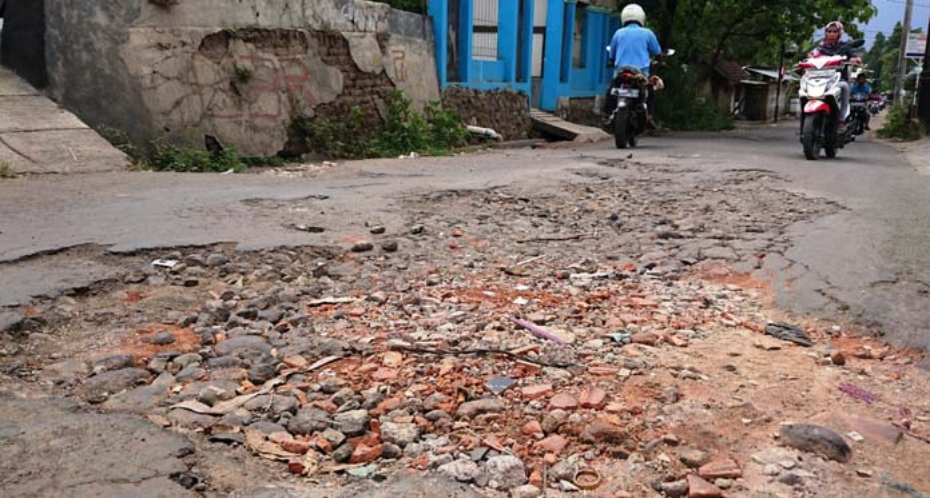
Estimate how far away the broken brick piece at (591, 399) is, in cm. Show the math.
Edge pixels: (579, 397), (607, 397)
Physical size ≈ 8.4 cm
Size in pixels = 607 − 579 = 28 px
Focal length ≈ 730 px
Depth = focal length × physical size ÷ size in pixels = 730 × 8.4 ÷ 28 = 219.0 cm
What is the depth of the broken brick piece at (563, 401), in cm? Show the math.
Edge pixels: (549, 401), (578, 401)
Physical size ≈ 8.4 cm
Size in pixels = 578 − 549 = 29 px
Depth = focal length × physical size ÷ size in pixels = 730 × 8.4 ÷ 29 = 211.4 cm
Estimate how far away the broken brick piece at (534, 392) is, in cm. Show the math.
Edge pixels: (520, 393), (552, 389)
Physical size ≈ 9.6 cm
Size in pixels = √((552 − 520)² + (393 − 389)²) = 32 px
Depth = focal length × physical size ÷ size in pixels = 730 × 9.6 ÷ 32 = 219.0 cm
